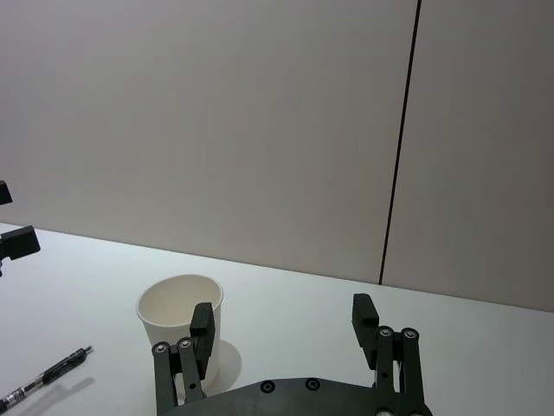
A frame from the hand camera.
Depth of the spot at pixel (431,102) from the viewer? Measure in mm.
Depth: 433 mm.
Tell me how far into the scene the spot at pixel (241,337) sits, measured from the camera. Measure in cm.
45.2 cm or so.
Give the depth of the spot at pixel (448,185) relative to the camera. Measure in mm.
About 468 mm from the camera.
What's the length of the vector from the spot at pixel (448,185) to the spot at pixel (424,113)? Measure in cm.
Around 10.7 cm, point to point.
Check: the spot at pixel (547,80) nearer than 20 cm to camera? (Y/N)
N
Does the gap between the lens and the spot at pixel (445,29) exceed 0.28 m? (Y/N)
Y
